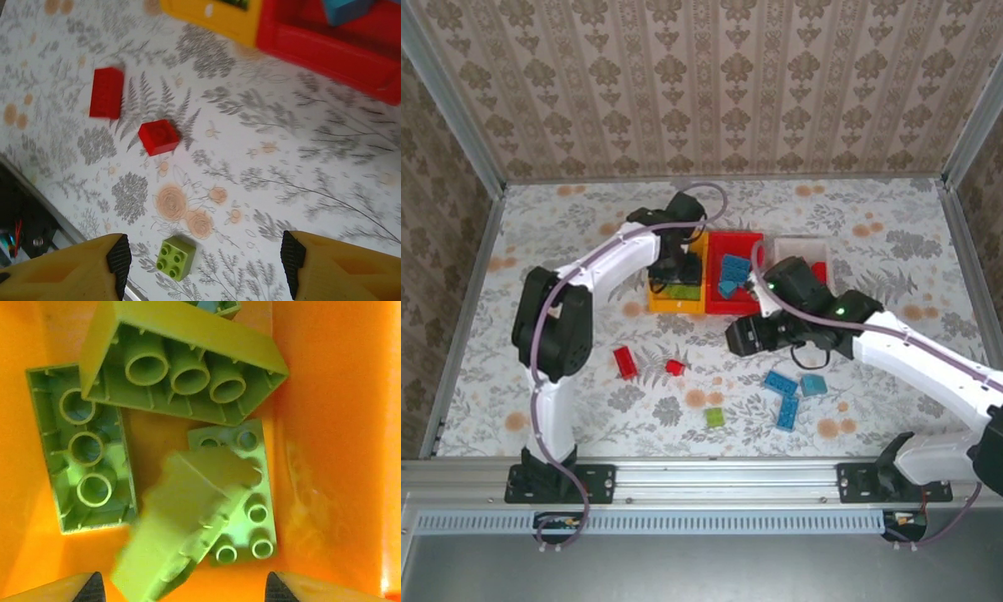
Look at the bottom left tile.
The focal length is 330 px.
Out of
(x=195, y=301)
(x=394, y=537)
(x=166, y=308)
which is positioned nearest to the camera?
(x=394, y=537)

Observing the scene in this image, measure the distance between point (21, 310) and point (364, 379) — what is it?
0.12 metres

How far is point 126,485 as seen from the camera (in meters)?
0.14

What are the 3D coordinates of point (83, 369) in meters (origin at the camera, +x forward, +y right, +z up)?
(0.106, -0.038, 0.027)

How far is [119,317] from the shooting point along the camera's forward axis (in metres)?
0.09

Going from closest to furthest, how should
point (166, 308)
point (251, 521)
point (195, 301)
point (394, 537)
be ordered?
point (394, 537), point (166, 308), point (195, 301), point (251, 521)

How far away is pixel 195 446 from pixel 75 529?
2.36 inches

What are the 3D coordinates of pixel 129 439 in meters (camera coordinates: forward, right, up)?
(0.141, -0.031, 0.005)

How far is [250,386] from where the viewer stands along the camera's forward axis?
0.412ft

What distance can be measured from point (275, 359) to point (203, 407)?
0.102 feet

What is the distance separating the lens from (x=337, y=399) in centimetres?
9.3

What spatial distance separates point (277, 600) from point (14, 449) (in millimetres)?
96

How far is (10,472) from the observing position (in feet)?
0.35

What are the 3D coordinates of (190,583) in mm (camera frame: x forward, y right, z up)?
(145, -4, -59)

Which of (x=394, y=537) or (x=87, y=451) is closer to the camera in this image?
(x=394, y=537)

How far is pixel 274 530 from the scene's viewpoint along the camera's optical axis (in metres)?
0.14

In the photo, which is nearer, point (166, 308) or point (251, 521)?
point (166, 308)

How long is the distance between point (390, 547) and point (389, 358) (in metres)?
0.04

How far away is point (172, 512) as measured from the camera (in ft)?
0.35

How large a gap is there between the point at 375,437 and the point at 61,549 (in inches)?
5.11

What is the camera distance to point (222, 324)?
0.11m

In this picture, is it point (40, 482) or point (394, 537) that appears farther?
point (40, 482)

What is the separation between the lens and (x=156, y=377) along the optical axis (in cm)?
10.2
